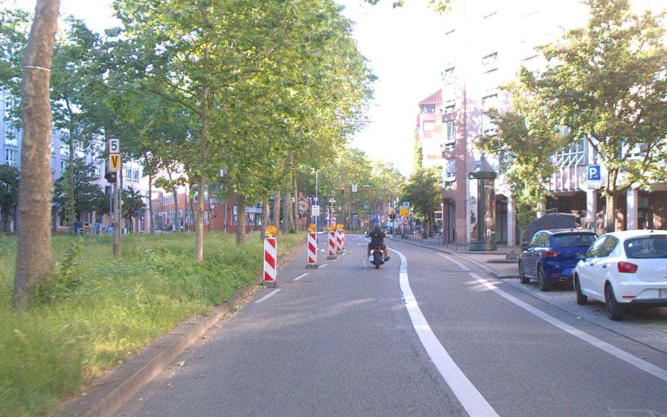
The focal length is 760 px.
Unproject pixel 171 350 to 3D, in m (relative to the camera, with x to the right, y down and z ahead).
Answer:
(-1.78, 1.48, 8.34)

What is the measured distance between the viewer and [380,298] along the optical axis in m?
15.8

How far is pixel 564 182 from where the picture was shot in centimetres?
4514

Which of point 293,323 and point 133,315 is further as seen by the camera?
point 293,323

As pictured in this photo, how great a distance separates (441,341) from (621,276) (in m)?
4.22

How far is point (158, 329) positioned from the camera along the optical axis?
911 centimetres

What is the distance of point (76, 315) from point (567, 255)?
12.4 metres

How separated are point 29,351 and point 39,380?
2.36ft

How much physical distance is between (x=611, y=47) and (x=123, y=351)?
61.9 ft

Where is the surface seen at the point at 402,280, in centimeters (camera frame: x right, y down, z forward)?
(192, 190, 2084)

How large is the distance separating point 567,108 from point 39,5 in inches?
717

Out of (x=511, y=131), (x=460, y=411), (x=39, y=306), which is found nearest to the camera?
(x=460, y=411)

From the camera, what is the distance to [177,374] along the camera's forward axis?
7.72 m

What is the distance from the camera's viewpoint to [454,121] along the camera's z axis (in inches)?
2235

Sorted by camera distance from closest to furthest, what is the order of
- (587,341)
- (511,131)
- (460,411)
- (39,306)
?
1. (460,411)
2. (39,306)
3. (587,341)
4. (511,131)

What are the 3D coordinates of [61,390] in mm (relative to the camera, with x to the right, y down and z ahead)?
(-2100, 1333, 5873)

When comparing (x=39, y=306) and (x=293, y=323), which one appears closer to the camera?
(x=39, y=306)

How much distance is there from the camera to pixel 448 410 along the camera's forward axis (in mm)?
6277

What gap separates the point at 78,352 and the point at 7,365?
100 cm

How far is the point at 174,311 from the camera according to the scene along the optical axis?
34.8 ft

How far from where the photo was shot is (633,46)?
2218 cm

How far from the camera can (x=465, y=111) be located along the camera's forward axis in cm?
5532

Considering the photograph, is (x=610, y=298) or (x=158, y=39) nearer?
(x=610, y=298)
